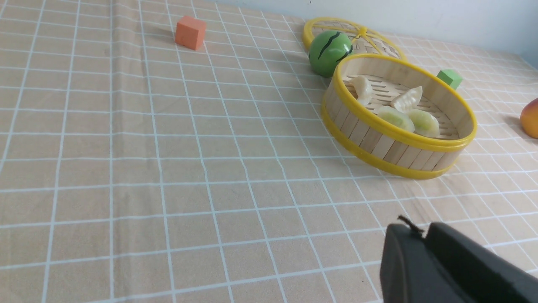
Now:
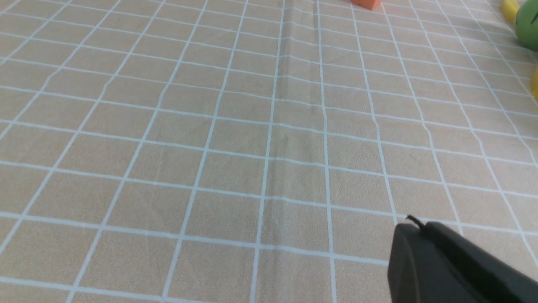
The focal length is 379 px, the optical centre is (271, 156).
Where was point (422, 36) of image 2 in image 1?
[239, 73]
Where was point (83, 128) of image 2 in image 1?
out of view
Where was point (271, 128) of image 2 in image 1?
[112, 189]
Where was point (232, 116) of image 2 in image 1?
[74, 184]
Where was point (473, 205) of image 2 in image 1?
[277, 222]
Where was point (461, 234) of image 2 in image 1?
[268, 248]
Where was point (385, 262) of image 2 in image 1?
[214, 286]
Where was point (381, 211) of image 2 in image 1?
[210, 245]
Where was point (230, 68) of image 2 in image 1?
[65, 132]
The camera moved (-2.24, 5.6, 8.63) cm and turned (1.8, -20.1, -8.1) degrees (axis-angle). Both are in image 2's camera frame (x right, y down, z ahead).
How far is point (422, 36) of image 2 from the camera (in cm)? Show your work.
In image 1: (239, 73)
Lens distortion: small
Corrected for the turn = (239, 73) rotated by (-1.8, 20.1, 8.1) degrees = (386, 88)
Parallax in y = 88 - 36 = 52 px
Pixels from centre = 88 - 156 = -68 px
Depth = (focal length · move down - pixels from centre · move ahead) / parallax = (379 · 5.6 - (-68) · 8.63) / 52 = (2122.4 - (-586.84)) / 52 = 2709.24 / 52 = 52.1 cm
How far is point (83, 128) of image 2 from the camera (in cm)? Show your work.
In image 1: out of view, so can't triangulate
Estimated depth ≈ 28.7 cm
